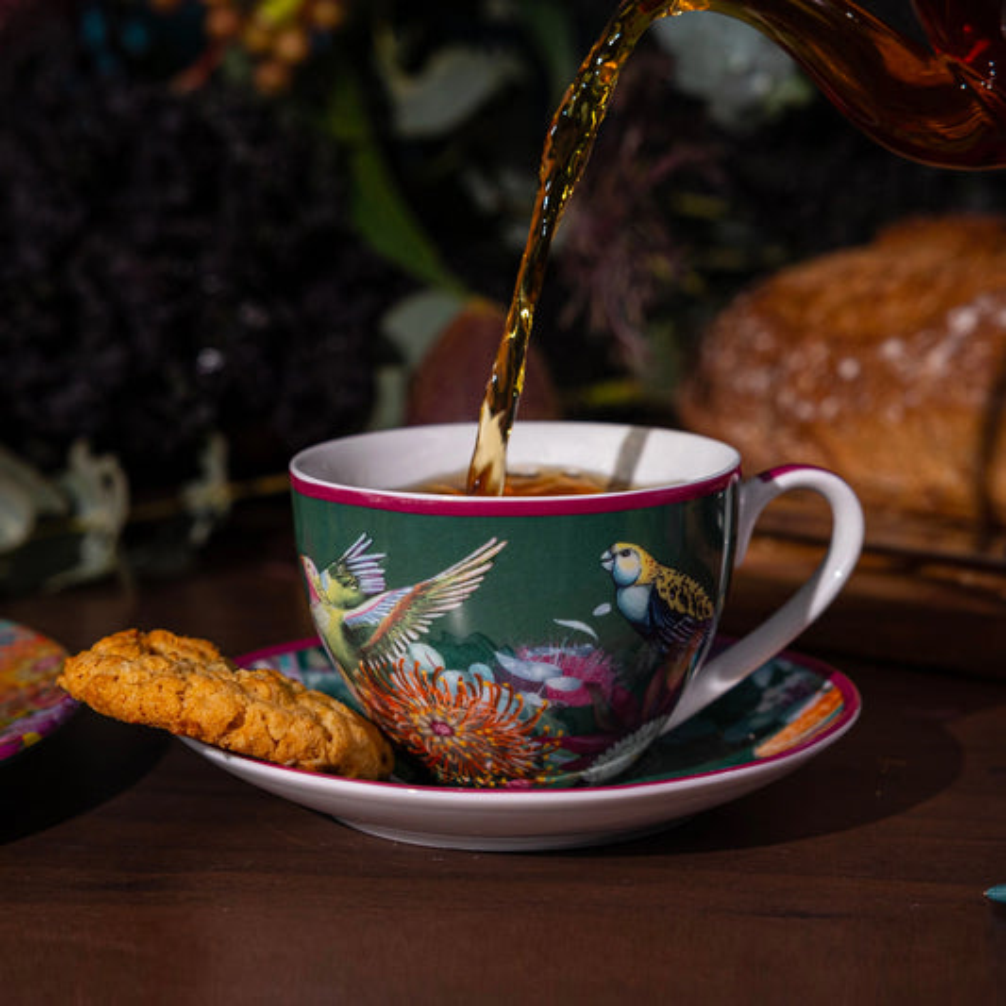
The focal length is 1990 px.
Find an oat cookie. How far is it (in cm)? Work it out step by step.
Position in the image: (225, 704)
Edge pixels: (70, 659), (391, 757)
Apparent size = √((391 - 70)² + (757 - 659)²) = 336 px
Real size ≈ 7.3 cm
Depth = focal length · real size / apparent size = 1990 · 7.3 / 336 = 43.2 cm
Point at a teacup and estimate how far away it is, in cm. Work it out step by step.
Position in the image: (540, 591)
Edge pixels: (314, 603), (852, 569)
Apparent size = √((852 - 314)² + (603 - 569)²) = 539 px
Real size ≈ 12.1 cm
Depth = focal length · real size / apparent size = 1990 · 12.1 / 539 = 44.7 cm
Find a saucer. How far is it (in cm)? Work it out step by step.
Position in the image: (580, 816)
Edge pixels: (201, 754), (846, 731)
Apparent size = √((846 - 201)² + (754 - 731)²) = 645 px
Real size ≈ 13.9 cm
Depth = focal length · real size / apparent size = 1990 · 13.9 / 645 = 42.9 cm
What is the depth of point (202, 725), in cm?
42.8
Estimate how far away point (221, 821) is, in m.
0.46
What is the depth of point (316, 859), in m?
0.44
